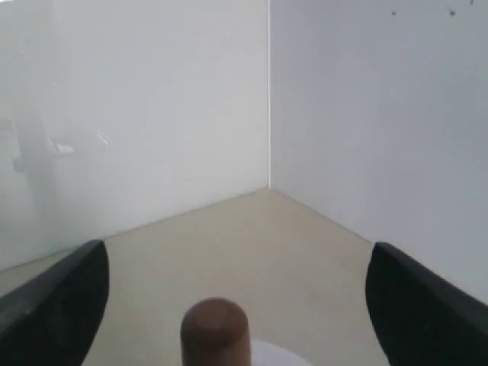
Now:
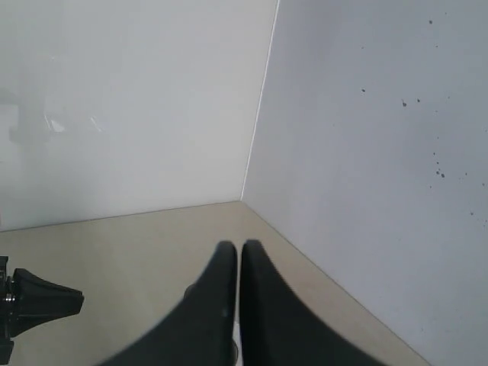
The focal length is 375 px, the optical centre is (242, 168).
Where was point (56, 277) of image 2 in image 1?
hidden
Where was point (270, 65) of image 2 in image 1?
[271, 24]
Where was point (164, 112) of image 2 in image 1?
[160, 99]
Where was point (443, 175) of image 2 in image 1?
out of view
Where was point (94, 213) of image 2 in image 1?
[107, 229]
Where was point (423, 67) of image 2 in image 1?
out of view
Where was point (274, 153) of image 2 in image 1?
[296, 123]
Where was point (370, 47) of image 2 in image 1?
out of view
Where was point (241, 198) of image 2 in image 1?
[269, 186]
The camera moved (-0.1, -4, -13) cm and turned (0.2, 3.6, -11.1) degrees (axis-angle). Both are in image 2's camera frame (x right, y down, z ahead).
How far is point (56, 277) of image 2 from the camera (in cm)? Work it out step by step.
Match in image 1: hidden, so can't triangulate
Depth ≈ 70.9 cm
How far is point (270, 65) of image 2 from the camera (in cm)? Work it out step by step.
Match in image 1: (271, 24)
Lens distortion: small
With the camera's turn undone = (271, 24) rotated by (-0.2, -3.6, 11.1) degrees = (274, 32)
Disparity in y = 32 - 65 = -33 px
Pixels from centre = 32 - 168 = -136 px
Depth = (focal length × move down - pixels from centre × move ahead) / disparity = (375 × (-4) - (-136) × (-13)) / (-33) = (-1500 - 1768) / (-33) = -3268 / (-33) = 99.0 cm
